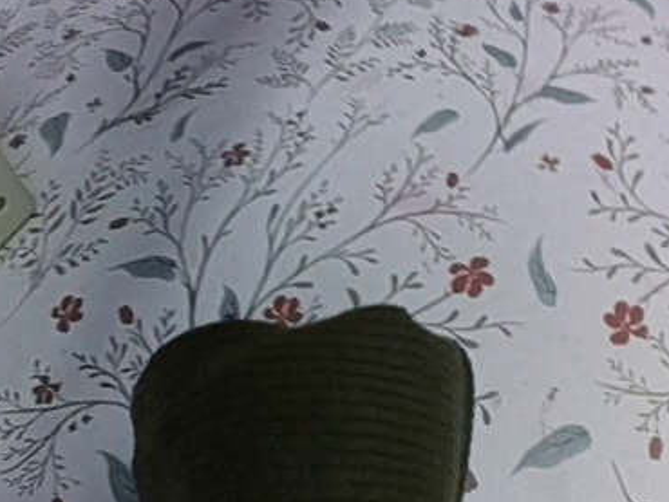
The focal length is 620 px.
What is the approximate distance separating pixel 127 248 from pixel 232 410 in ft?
0.66

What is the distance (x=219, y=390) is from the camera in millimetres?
79

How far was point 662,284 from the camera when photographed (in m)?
0.22

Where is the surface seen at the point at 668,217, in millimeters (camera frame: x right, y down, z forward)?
(143, -16, 238)

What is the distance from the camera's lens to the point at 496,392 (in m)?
0.21

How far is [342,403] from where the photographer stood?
0.252 ft

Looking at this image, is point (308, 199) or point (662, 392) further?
point (308, 199)

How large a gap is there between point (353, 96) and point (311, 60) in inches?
1.47

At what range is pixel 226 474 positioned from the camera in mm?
73

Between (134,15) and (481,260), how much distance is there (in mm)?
276

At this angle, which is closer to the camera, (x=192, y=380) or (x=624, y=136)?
(x=192, y=380)

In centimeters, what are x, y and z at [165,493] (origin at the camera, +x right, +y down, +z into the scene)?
(-2.4, 3.5, 8.1)

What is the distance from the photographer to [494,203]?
252 millimetres

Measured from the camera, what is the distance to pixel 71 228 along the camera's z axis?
10.75 inches

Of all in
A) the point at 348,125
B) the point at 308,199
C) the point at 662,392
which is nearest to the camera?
the point at 662,392

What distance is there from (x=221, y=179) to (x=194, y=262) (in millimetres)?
44

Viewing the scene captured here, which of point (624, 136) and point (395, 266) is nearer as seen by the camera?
point (395, 266)

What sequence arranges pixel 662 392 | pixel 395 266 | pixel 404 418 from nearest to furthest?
pixel 404 418 < pixel 662 392 < pixel 395 266

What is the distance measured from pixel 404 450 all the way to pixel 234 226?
7.65 inches

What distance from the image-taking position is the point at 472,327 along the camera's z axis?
22.3 centimetres

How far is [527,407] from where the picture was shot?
20.3 centimetres

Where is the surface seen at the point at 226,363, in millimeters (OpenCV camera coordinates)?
(-14, 15, 80)

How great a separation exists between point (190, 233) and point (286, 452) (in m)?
0.20
